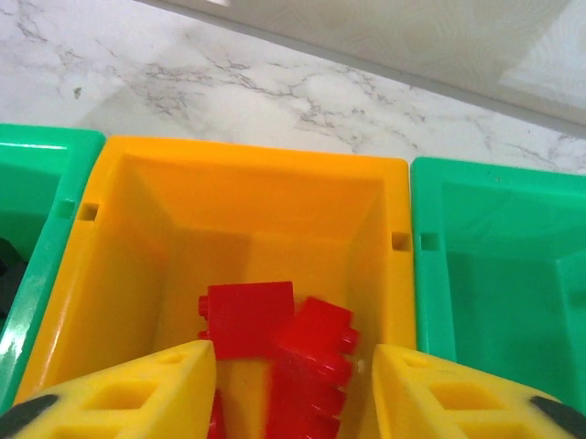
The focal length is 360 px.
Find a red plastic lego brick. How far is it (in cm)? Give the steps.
Pixel: (243, 313)
Endpoints: (207, 321), (289, 319)
Span in the image = √((289 − 207)² + (321 − 319)²) = 82 px
Real span ≈ 3.6 cm
Distance from the camera = focal length × real span ÷ span in the image = 360 × 3.6 ÷ 82 = 15.8 cm
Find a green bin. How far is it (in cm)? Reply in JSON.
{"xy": [46, 162], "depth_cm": 14.7}
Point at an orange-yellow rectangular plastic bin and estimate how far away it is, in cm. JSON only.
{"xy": [179, 217], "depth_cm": 18.7}
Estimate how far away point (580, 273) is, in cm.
18.9
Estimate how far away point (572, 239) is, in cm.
17.4
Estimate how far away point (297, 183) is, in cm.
14.5
